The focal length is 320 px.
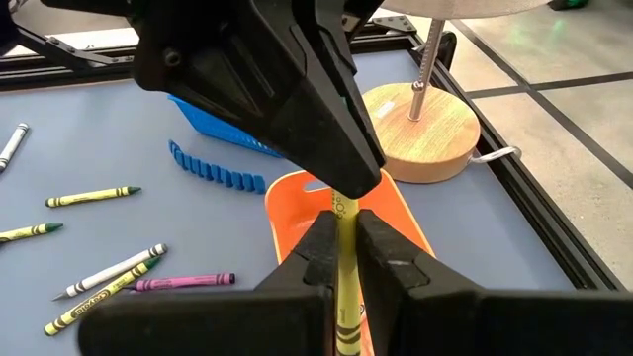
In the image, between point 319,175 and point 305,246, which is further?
point 319,175

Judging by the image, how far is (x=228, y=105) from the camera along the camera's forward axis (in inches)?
4.02

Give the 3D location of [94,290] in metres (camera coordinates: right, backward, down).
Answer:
(-0.185, -0.268, 0.095)

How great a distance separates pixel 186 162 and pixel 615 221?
5.233ft

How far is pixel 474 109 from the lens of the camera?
38.4cm

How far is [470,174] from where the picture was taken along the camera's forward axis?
0.34 meters

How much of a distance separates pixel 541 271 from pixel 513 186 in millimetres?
86

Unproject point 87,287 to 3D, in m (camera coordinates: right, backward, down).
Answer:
(-0.189, -0.266, 0.091)

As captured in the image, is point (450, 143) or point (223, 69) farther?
point (450, 143)

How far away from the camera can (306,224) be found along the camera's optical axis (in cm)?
29.9

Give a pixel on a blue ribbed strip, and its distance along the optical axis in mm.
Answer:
(214,173), 336 mm

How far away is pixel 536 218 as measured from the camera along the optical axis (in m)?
0.29

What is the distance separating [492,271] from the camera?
0.881 ft

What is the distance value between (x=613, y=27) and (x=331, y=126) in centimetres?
335.7

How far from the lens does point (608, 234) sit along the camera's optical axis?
3.947ft

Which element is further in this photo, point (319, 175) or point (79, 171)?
point (79, 171)

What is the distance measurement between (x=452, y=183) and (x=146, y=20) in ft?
1.03

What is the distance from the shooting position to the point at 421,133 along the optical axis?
33.7cm
